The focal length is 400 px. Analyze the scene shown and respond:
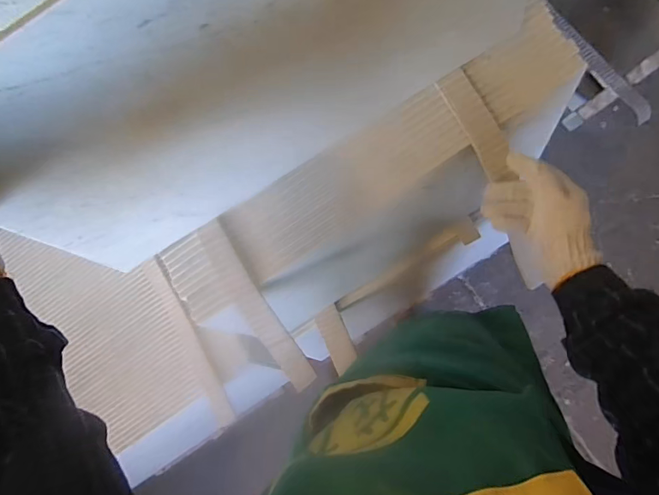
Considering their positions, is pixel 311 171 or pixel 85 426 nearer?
pixel 85 426

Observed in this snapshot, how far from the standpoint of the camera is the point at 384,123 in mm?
535

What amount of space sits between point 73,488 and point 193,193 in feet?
1.026

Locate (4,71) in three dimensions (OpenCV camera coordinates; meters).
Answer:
(-0.225, -0.121, 0.268)

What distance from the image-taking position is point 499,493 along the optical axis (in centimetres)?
20.3

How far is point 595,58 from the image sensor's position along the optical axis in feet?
3.552

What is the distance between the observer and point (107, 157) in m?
0.386

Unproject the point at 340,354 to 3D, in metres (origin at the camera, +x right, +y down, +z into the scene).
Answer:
(0.021, 0.216, 0.811)

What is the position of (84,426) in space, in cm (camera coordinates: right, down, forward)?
(-16.9, 12.3, 27.0)

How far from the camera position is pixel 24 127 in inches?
12.52

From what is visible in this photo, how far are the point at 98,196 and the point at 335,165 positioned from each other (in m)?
0.289

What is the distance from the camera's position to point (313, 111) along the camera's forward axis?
494 millimetres

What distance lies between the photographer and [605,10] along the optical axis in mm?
1254

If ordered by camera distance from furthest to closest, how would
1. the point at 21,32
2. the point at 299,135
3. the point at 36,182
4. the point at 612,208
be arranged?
the point at 612,208
the point at 299,135
the point at 36,182
the point at 21,32

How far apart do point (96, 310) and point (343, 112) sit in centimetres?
69.2

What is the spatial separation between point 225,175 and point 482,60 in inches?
14.09

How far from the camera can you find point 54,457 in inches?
9.79

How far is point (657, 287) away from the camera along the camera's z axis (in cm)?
121.9

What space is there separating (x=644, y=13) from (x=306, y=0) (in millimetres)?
1321

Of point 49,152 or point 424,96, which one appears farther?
point 424,96

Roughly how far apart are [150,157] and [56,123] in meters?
0.093

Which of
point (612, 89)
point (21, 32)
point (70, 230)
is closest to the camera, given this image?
point (21, 32)

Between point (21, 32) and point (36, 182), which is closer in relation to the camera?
point (21, 32)
